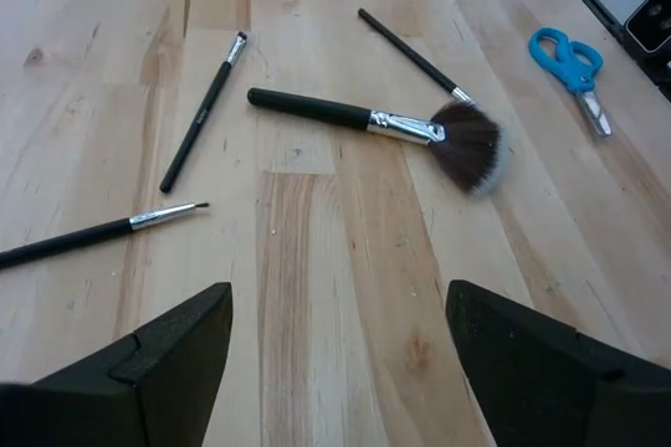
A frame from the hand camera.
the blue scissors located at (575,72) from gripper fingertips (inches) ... 12
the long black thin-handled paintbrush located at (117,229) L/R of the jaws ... left
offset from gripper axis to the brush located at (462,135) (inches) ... right 3, up 1
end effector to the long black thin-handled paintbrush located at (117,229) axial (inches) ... 3
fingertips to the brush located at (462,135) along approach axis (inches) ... 5
